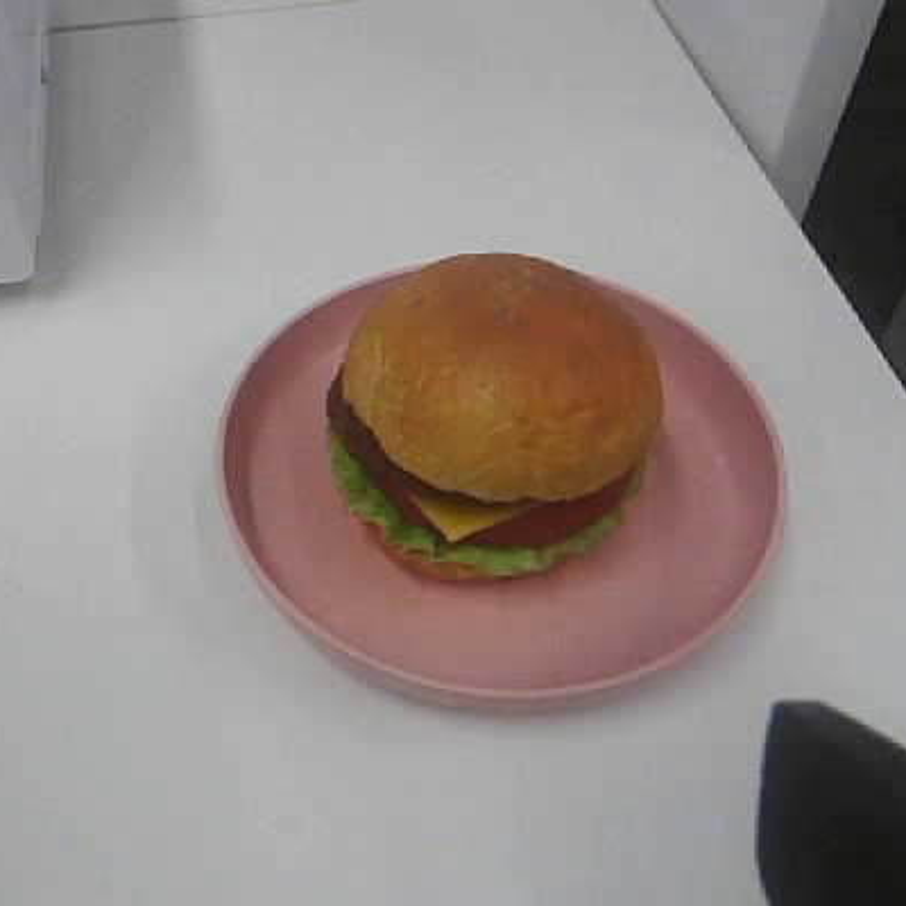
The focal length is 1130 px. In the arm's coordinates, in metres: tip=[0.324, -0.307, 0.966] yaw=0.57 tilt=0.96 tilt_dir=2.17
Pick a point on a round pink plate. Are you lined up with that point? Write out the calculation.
Round pink plate: pixel (492, 680)
Spot straight below the gripper: below the picture
Gap right in the picture ~ 0.057 m
Gap up in the picture ~ 0.125 m
Picture right, in the arm's axes = (cos(yaw), sin(yaw)) = (cos(0.57), sin(0.57)) = (0.842, 0.540)
Picture up, in the arm's axes = (-sin(yaw), cos(yaw)) = (-0.540, 0.842)
Move = gap right * picture right + gap up * picture up = 0.057 * (0.842, 0.540) + 0.125 * (-0.540, 0.842) = (-0.020, 0.136) m
Goal = tip + move = (0.324, -0.307) + (-0.020, 0.136) = (0.304, -0.171) m
Length of the move = sqrt((-0.020)**2 + 0.136**2) = 0.137 m
Lined up (within 0.02 m)? 0.137 >= 0.02, so no
